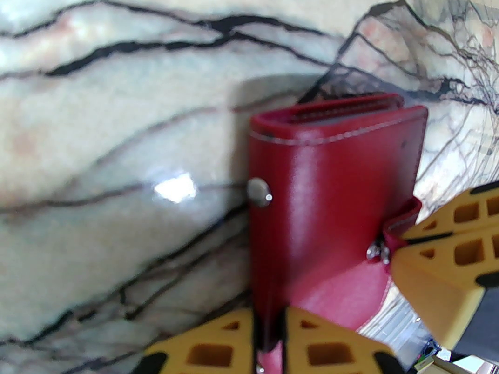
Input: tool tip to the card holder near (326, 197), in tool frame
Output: Right 0.8 in, up 1.6 in and forward 0.1 in.
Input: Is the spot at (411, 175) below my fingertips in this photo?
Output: No.
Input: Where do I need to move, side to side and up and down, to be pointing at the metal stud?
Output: Right 0.1 in and up 1.8 in.
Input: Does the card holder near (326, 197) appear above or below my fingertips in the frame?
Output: Above.
